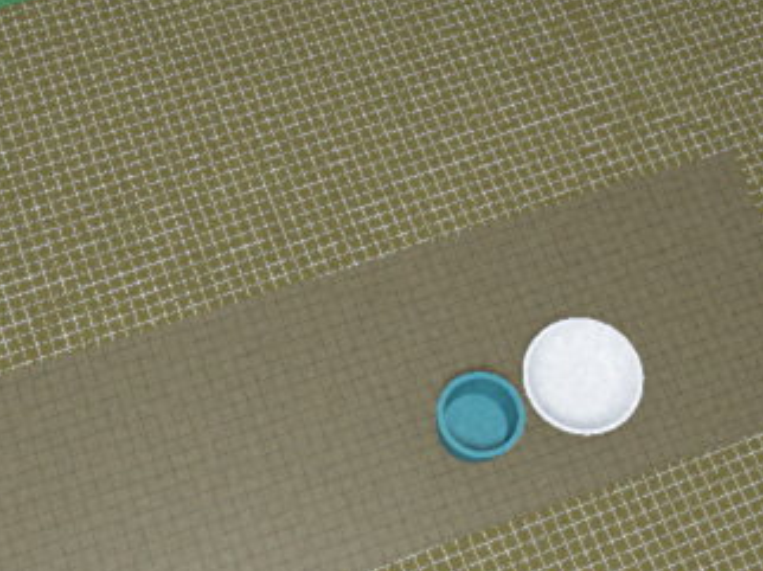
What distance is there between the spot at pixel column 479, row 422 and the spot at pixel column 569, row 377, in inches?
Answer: 2.9
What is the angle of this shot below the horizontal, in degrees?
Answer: 68
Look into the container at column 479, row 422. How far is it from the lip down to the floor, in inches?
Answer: 1.1
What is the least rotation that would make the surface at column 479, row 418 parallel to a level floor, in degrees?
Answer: 0
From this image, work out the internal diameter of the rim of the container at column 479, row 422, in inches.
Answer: 1.9
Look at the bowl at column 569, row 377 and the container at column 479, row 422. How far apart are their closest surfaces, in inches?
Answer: 0.5
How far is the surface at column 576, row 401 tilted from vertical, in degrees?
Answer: 88
